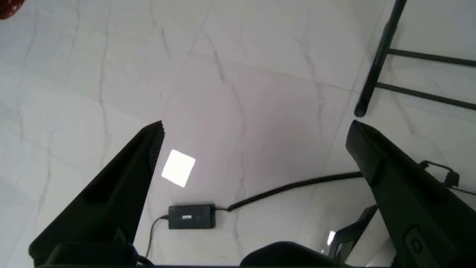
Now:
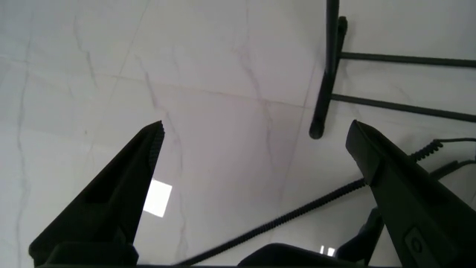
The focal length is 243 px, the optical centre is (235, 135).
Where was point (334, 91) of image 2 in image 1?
[379, 80]
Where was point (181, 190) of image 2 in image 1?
[242, 148]
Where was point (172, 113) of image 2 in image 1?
[237, 87]
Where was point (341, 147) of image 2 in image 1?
[380, 125]
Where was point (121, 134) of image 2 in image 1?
[192, 100]
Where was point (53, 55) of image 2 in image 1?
[130, 28]
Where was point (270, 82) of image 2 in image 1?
[324, 68]
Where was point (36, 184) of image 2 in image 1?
[116, 135]
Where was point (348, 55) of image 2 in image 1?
[394, 51]
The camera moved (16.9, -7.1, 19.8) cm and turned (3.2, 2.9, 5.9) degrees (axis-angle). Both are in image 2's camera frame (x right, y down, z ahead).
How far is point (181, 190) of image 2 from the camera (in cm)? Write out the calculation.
Match in image 1: (242, 148)
Lens distortion: small
With the camera's turn undone = (242, 148) rotated by (-3.2, -2.9, -5.9) degrees = (232, 161)
Disparity in x = 232 - 181 = 51 px
Pixels from centre = 232 - 235 = -3 px
Depth = (focal length * move right - pixels from centre * move ahead) / disparity = (243 * 16.9 - (-3) * 19.8) / 51 = (4106.7 - (-59.4)) / 51 = 4166.1 / 51 = 81.7 cm
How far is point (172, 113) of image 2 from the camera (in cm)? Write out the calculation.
Match in image 1: (237, 87)
Lens distortion: small
With the camera's turn undone = (237, 87) rotated by (-3.2, -2.9, -5.9) degrees = (221, 102)
Disparity in x = 221 - 172 = 49 px
Pixels from centre = 221 - 235 = -14 px
Depth = (focal length * move right - pixels from centre * move ahead) / disparity = (243 * 16.9 - (-14) * 19.8) / 49 = (4106.7 - (-277.2)) / 49 = 4383.9 / 49 = 89.5 cm
